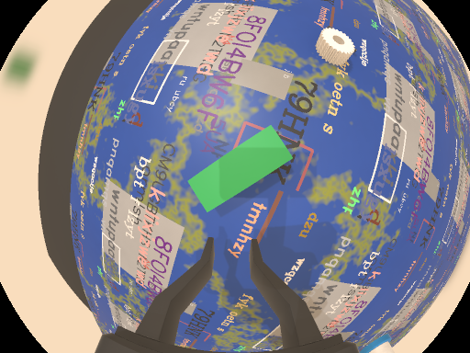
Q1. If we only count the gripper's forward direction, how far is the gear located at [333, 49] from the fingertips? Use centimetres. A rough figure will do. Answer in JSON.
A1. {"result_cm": 4}

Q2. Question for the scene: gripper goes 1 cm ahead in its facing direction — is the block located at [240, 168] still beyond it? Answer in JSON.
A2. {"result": true}

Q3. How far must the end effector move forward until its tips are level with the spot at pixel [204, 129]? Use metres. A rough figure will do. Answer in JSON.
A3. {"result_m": 0.06}

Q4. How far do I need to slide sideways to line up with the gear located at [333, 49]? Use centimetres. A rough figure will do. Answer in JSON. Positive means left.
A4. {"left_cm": -9}

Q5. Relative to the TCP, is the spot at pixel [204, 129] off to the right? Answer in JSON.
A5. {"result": false}

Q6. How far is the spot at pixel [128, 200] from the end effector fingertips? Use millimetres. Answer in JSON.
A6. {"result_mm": 132}

